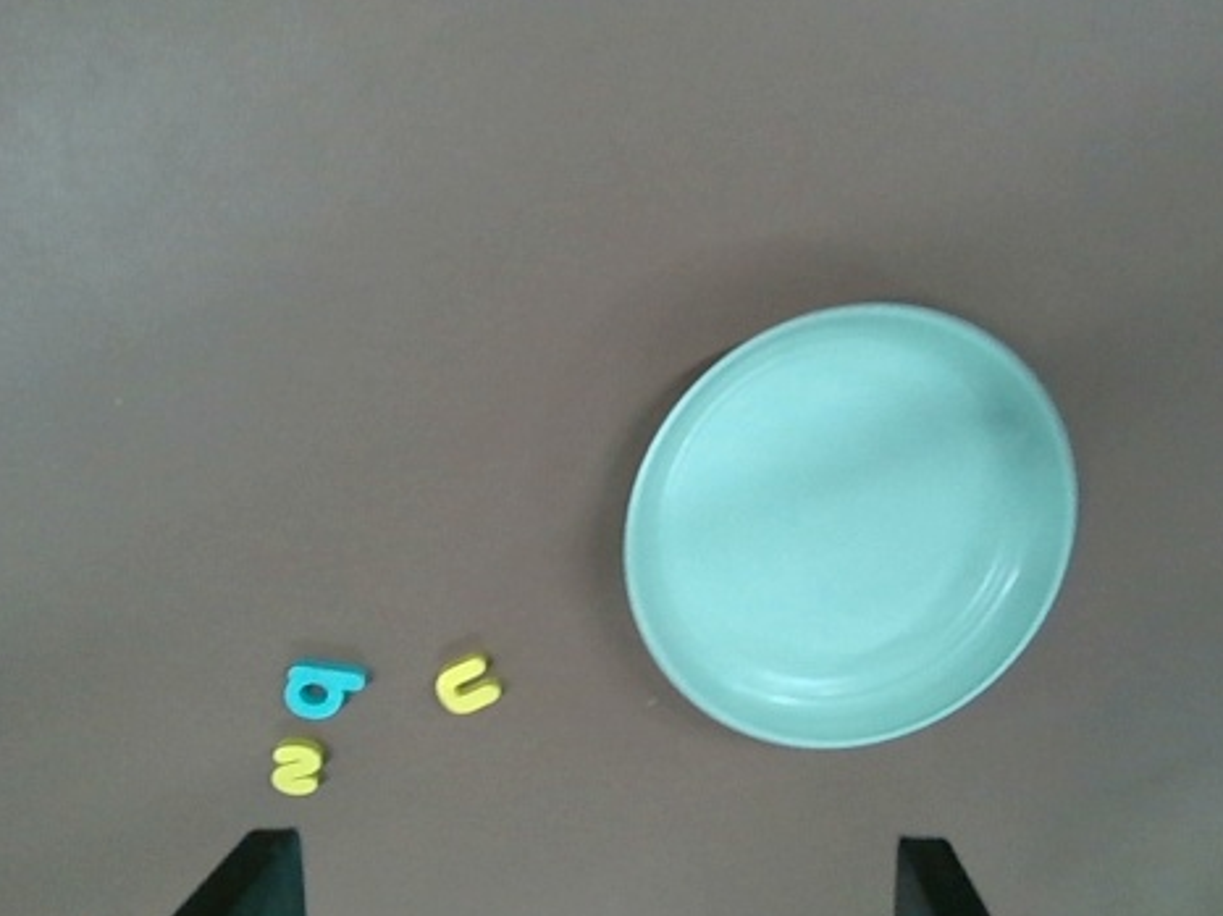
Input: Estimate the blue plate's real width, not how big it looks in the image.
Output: Approx. 19.6 cm.
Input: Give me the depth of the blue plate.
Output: Approx. 45.1 cm.
